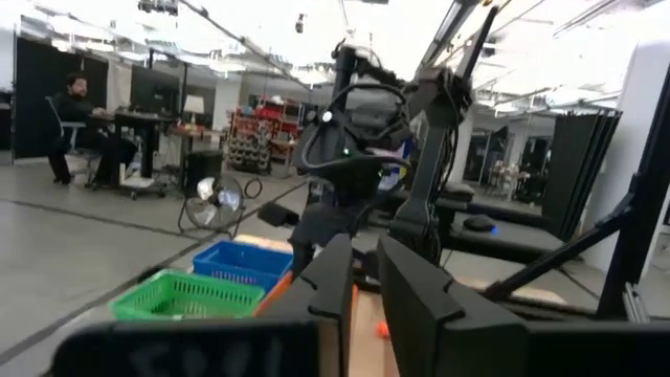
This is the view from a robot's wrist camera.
Find the distance between the spot at pixel (x=285, y=118) and the camera. Use m. Round it. Just the number. -> 5.1
Which is closer: the spot at pixel (x=196, y=165), the spot at pixel (x=231, y=57)? -> spot at pixel (x=196, y=165)
So how far away from us is the spot at pixel (x=337, y=142) in this picture (m)? Round it. Just the number. -> 0.4
Using depth, how far is the spot at pixel (x=196, y=165) from the spot at pixel (x=194, y=201) (m)? Round it. Just the number. -> 0.5
Give the depth of the spot at pixel (x=541, y=85) relative to the camera. Use m. Round it. Just the number. -> 4.2
The spot at pixel (x=284, y=217) vs the spot at pixel (x=194, y=201): is the first one nearer the camera? -> yes
What's the length of the vector from the spot at pixel (x=337, y=142) to the spot at pixel (x=285, y=118) (m)? Round it. Just the number. -> 4.9
